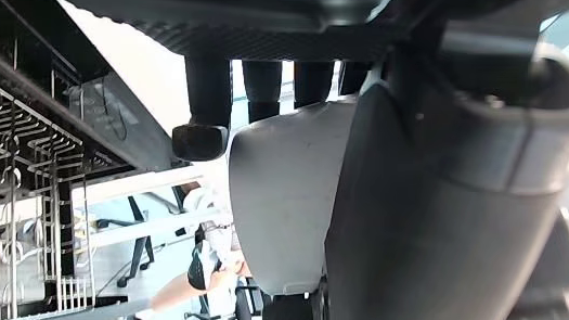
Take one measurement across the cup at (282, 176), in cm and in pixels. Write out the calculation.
Actual size: about 6.6 cm
Opposite edges: (260, 286), (296, 110)
Size in the image = sqrt((296 - 260)^2 + (286 - 110)^2) = 180 px
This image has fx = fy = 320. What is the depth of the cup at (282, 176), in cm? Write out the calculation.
Distance = focal length * actual size / size in the image = 320 * 6.6 / 180 = 11.7 cm
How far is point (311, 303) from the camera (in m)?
0.14
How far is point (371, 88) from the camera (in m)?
0.06
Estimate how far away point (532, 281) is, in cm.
7.5
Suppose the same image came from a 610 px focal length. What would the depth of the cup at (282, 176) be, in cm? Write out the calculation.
Distance = focal length * actual size / size in the image = 610 * 6.6 / 180 = 22.4 cm
